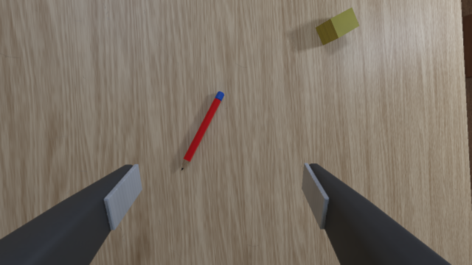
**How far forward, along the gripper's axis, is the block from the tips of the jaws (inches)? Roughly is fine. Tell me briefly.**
Looking down the gripper's axis, the fingertips are behind the block by 9 inches.

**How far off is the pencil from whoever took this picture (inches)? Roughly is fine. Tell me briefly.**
From the lens, the pencil is about 10 inches away.

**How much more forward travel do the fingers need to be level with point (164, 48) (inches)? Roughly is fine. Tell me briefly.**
Along the tool axis, point (164, 48) sits beyond the tool tip by 6 inches.

